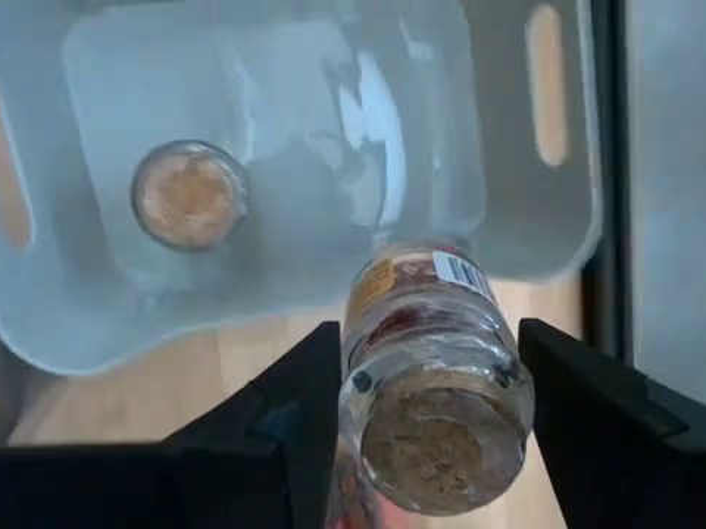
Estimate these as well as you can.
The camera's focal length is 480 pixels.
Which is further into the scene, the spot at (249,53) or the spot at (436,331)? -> the spot at (249,53)
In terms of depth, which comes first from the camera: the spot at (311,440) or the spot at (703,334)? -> the spot at (311,440)
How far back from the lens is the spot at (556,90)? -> 7.1in
